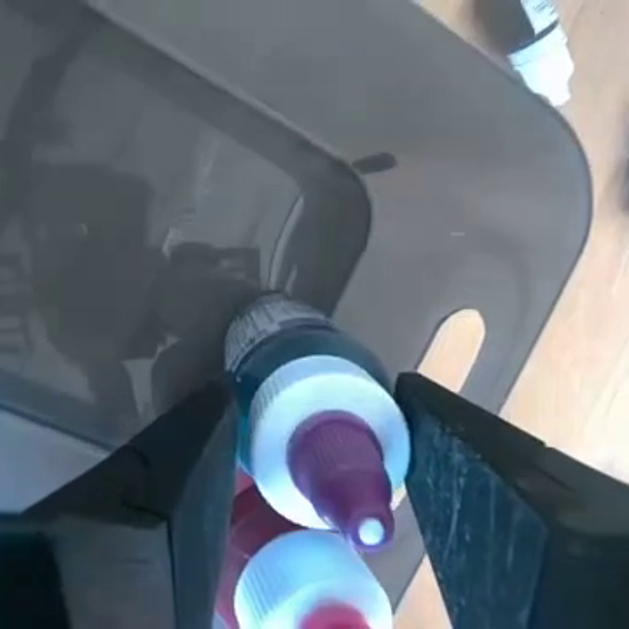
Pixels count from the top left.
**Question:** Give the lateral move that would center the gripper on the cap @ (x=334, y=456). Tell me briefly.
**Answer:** Roughly 0.2 centimeters to the right for the cap @ (x=334, y=456).

